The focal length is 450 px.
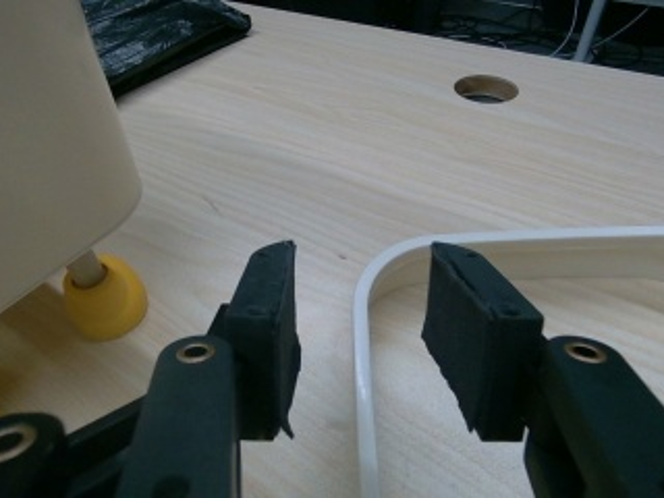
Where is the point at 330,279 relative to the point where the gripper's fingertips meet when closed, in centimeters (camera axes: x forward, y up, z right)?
(11.3, -0.9, -0.7)

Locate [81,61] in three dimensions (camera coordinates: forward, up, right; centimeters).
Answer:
(12.3, 5.2, -6.9)

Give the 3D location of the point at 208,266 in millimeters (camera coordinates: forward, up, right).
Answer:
(234, -9, -65)

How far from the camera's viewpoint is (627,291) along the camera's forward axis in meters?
0.214

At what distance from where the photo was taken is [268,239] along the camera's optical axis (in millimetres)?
246

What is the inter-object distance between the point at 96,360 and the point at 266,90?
0.847 ft

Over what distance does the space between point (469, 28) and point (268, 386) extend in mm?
2327

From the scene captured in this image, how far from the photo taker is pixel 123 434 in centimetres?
6.4

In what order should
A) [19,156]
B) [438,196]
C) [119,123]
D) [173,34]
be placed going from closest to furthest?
[19,156]
[119,123]
[438,196]
[173,34]

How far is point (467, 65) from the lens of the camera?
39.3cm

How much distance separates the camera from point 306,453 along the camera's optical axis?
16.6 centimetres

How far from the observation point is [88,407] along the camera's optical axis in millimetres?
181

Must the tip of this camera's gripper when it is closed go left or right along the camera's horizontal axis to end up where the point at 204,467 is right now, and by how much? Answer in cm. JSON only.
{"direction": "left", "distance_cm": 2.0}

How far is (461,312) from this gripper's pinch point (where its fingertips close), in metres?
0.034

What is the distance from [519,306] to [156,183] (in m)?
0.261

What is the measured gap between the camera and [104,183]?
5.52 inches

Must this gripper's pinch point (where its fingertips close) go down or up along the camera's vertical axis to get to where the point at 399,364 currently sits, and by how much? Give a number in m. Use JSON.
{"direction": "down", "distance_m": 0.042}

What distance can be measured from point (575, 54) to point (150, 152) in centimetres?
189.6

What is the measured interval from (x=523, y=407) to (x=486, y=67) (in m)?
0.377

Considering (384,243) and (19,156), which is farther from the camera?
(384,243)

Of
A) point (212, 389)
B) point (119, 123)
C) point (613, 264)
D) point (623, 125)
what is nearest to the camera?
point (212, 389)

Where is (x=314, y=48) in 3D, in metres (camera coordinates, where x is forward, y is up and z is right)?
(0.431, 0.192, -0.017)

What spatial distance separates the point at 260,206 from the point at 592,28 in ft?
6.076

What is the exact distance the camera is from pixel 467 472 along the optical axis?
0.527 ft

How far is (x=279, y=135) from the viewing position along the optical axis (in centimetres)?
32.2

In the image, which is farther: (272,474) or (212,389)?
(272,474)

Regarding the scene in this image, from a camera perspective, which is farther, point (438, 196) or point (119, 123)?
point (438, 196)
